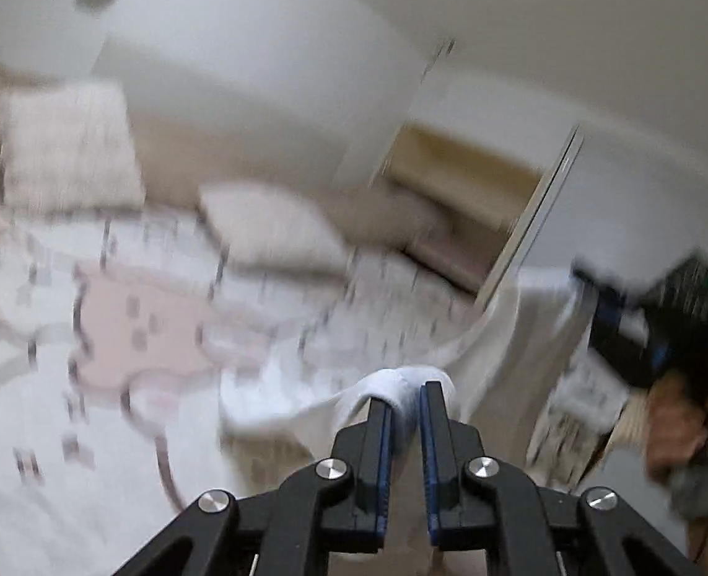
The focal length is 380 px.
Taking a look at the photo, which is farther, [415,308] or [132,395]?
[415,308]

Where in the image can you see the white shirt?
(507,350)

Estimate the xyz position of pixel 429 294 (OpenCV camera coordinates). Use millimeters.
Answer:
(263, 24, 1314)

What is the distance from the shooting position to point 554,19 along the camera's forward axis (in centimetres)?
78.9

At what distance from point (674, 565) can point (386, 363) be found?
717mm

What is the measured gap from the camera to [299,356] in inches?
24.61

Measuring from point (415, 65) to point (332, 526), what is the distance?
1.916m

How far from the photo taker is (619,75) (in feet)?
2.721

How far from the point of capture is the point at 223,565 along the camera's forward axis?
0.054 m

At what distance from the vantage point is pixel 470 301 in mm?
1417

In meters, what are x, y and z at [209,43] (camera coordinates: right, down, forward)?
(-0.524, -0.829, 1.045)

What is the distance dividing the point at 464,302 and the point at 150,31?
58.42 inches

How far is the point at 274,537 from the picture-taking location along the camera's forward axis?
57mm

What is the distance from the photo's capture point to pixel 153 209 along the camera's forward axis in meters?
0.921

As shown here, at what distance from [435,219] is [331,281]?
870 millimetres

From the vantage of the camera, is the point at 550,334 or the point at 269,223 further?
the point at 269,223

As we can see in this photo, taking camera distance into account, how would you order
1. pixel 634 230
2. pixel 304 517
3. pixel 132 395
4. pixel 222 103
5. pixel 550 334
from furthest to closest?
1. pixel 222 103
2. pixel 634 230
3. pixel 132 395
4. pixel 550 334
5. pixel 304 517

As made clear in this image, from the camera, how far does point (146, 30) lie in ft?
2.891
